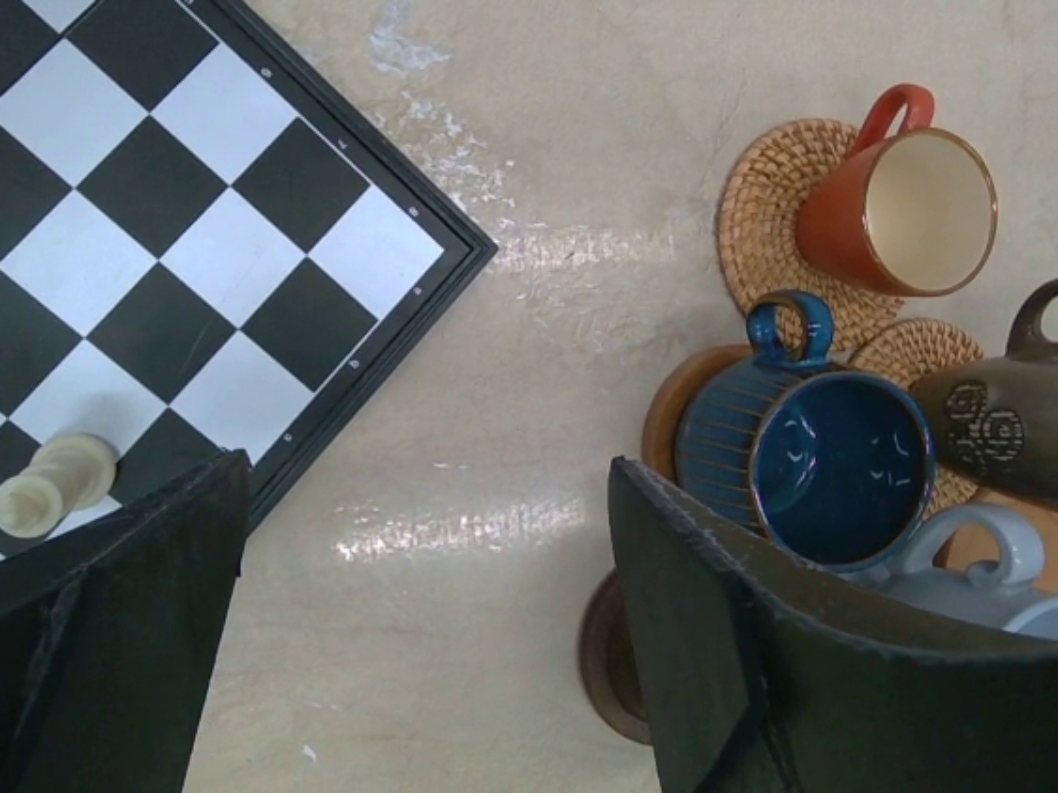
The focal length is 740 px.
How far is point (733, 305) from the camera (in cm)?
32.7
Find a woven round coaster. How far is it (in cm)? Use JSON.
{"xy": [784, 164], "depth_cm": 32.4}
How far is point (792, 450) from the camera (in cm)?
32.0
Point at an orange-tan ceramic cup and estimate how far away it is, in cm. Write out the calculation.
Location: (901, 220)
Edge pixels: (858, 285), (960, 139)
Span in the image = √((960 - 858)² + (285 - 139)²) = 178 px
Real span ≈ 6.7 cm
Depth = focal length · real span / span in the image = 740 · 6.7 / 178 = 27.9 cm
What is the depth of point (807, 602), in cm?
7.6
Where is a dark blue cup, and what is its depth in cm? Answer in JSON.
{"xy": [801, 446], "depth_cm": 31.8}
